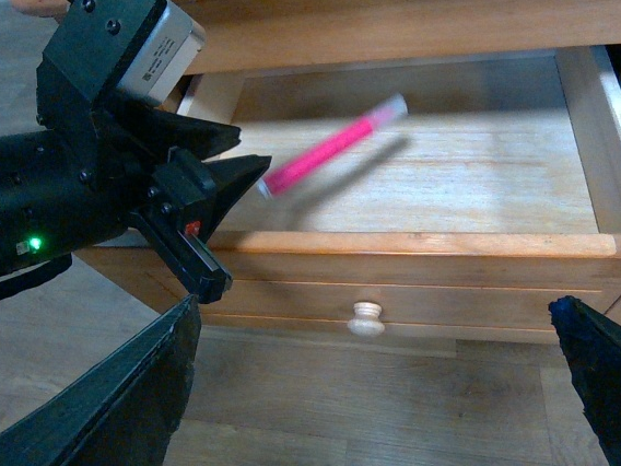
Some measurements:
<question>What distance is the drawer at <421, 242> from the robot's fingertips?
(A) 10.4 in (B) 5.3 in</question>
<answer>B</answer>
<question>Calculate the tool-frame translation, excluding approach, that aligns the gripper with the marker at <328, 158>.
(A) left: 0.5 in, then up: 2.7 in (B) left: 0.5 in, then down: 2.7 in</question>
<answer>B</answer>
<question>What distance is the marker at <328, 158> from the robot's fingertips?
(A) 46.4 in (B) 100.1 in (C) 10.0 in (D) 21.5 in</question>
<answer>C</answer>
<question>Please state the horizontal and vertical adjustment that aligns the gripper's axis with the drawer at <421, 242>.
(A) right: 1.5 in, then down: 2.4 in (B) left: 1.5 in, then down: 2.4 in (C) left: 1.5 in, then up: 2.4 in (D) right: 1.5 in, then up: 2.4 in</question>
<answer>A</answer>
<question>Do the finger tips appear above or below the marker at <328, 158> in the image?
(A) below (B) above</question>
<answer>A</answer>
